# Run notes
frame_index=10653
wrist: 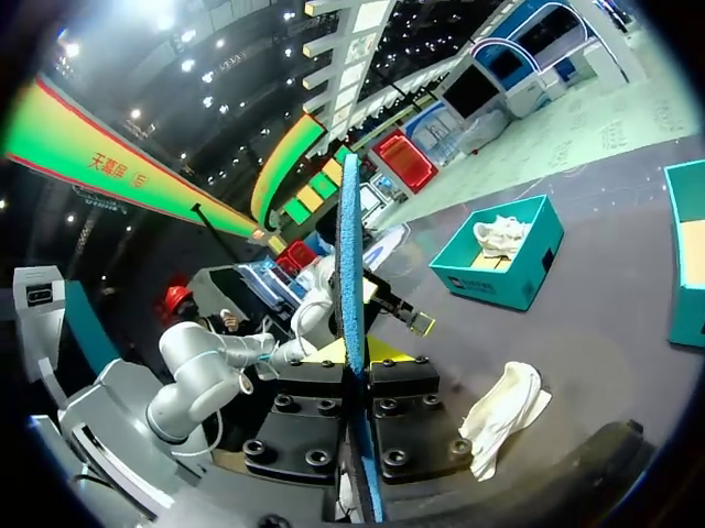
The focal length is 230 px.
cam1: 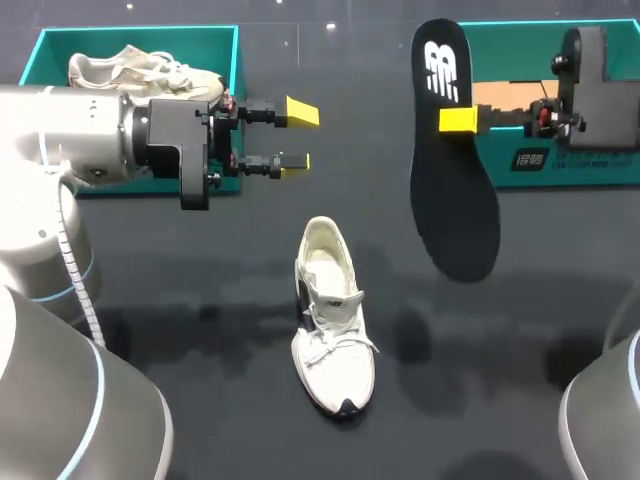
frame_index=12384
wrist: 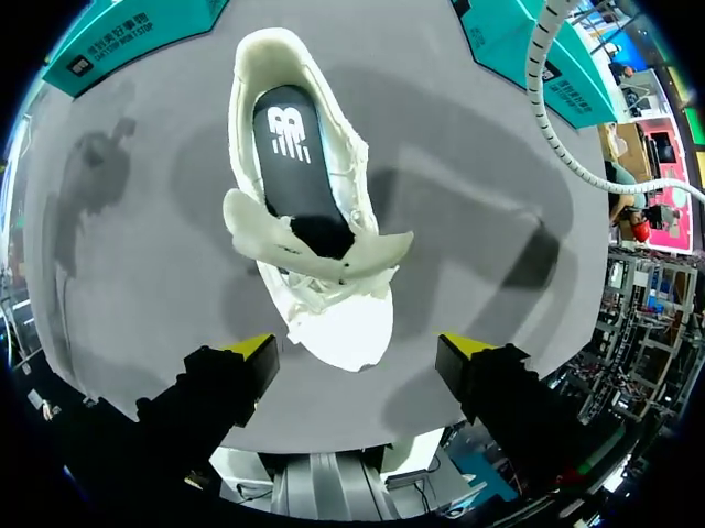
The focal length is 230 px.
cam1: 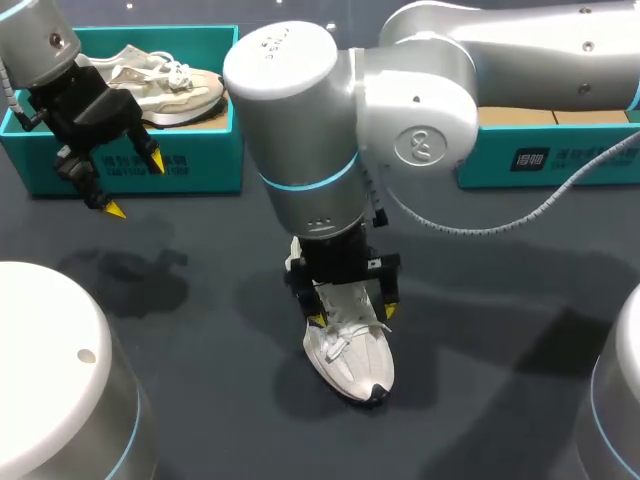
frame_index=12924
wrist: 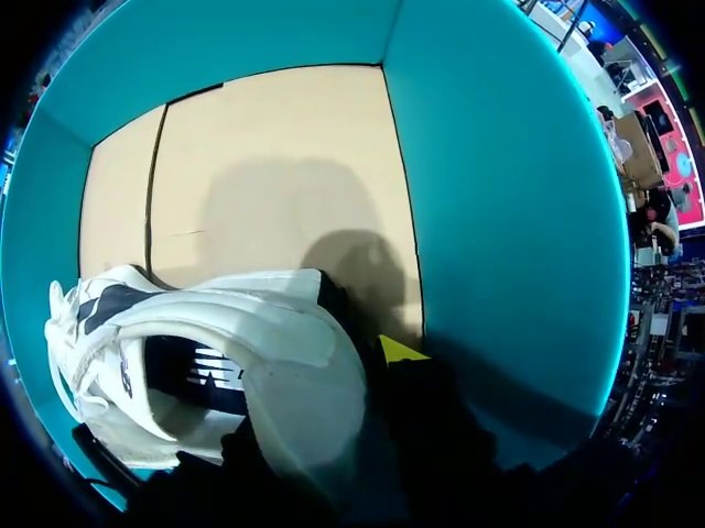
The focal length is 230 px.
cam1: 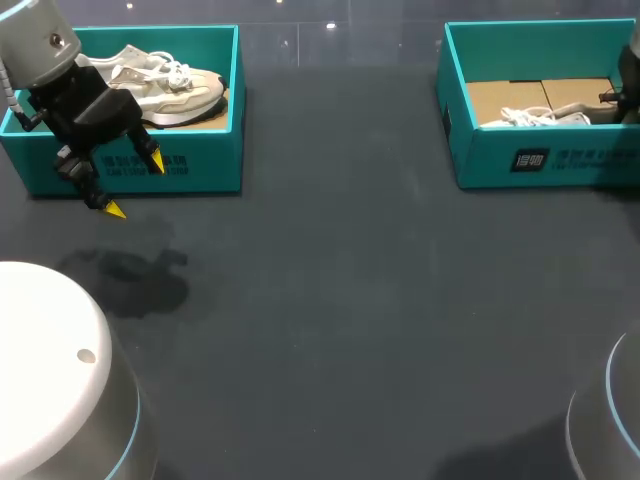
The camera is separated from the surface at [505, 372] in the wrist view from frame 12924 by 7.0 cm.
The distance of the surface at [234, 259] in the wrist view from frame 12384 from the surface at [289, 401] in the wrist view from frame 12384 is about 18.6 cm.
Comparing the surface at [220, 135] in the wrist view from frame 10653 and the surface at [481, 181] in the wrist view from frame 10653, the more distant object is the surface at [220, 135] in the wrist view from frame 10653.
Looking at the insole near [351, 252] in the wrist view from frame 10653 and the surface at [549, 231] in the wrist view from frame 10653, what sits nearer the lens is the insole near [351, 252] in the wrist view from frame 10653.
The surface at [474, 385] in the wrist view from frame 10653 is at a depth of 41.5 cm.
